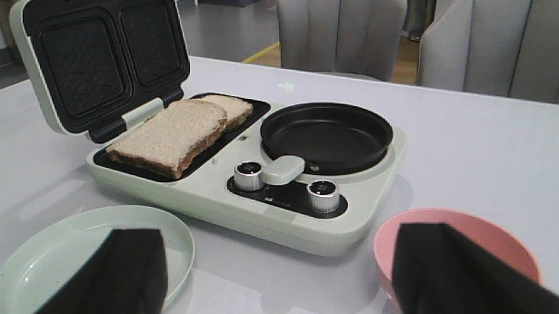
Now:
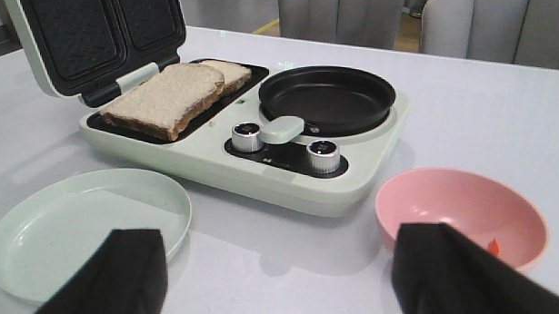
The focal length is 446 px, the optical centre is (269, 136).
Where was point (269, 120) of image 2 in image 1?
[270, 158]
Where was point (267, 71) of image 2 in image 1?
[268, 106]
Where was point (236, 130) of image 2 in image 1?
[239, 169]
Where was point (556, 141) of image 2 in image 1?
[551, 177]
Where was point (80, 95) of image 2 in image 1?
[87, 132]
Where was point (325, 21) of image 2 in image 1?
[325, 49]
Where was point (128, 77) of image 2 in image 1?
[134, 113]
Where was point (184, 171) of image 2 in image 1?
[187, 209]
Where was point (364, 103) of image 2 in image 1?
[363, 141]
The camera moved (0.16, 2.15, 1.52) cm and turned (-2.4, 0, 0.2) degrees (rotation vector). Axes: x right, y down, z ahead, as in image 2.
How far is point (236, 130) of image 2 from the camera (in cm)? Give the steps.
Same point in image 1: (239, 169)
Lens distortion: small
Corrected for the turn = (239, 169) rotated by (2.4, 0, -0.2) degrees = (239, 150)
Shift in y = 150 - 130 = 20 px
Pixels from centre = 150 - 136 = 14 px
Depth = (focal length · move down - pixels from centre · move ahead) / shift = (446 · 2.15 - 14 · 1.52) / 20 = (958.9 - 21.28) / 20 = 937.62 / 20 = 46.9 cm
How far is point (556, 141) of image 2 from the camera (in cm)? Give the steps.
Same point in image 1: (551, 177)
Lens distortion: small
Corrected for the turn = (551, 177) rotated by (2.4, 0, -0.2) degrees = (550, 157)
Shift in y = 157 - 141 = 16 px
Pixels from centre = 157 - 136 = 21 px
Depth = (focal length · move down - pixels from centre · move ahead) / shift = (446 · 2.15 - 21 · 1.52) / 16 = (958.9 - 31.92) / 16 = 926.98 / 16 = 57.9 cm
